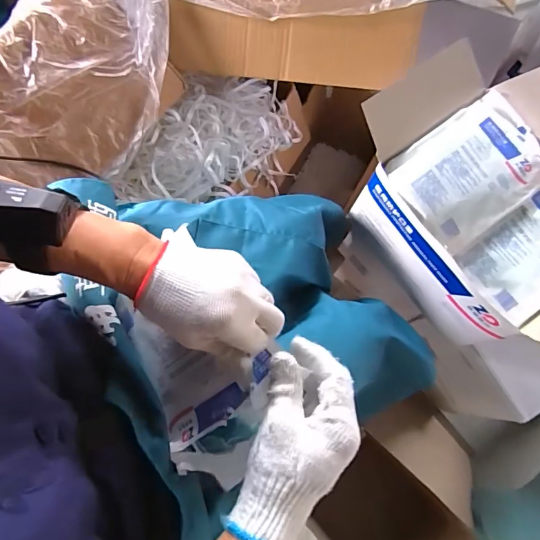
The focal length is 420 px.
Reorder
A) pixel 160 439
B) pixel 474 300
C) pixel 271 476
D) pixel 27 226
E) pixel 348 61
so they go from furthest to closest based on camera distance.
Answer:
1. pixel 348 61
2. pixel 474 300
3. pixel 160 439
4. pixel 271 476
5. pixel 27 226

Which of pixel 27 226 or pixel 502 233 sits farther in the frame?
pixel 502 233

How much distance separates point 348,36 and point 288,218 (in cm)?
28.8

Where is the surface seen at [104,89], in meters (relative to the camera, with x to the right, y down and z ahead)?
(-0.225, -0.245, 0.563)

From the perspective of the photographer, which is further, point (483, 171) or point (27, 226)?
point (483, 171)

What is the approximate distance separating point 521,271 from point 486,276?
42 millimetres

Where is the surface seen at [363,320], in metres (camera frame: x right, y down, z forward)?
(0.116, 0.063, 0.517)

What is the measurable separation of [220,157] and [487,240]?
408 millimetres

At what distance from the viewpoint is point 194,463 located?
386mm

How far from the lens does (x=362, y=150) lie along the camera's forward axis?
103.0cm

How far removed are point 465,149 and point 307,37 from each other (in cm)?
27.6

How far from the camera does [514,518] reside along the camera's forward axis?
672 millimetres

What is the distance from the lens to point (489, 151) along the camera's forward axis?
0.50m

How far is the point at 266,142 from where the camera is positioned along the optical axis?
68.7 centimetres

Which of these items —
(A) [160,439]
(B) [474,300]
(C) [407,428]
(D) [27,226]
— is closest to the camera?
(D) [27,226]

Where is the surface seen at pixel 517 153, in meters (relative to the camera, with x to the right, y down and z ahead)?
(0.304, -0.142, 0.508)

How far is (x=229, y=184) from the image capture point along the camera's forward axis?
0.68 metres

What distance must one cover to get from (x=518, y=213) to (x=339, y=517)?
0.75 m

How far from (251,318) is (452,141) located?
35.3 cm

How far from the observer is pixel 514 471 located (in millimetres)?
771

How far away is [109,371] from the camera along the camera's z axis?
0.40 metres

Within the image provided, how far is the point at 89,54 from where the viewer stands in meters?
0.55

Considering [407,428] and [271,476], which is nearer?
[271,476]
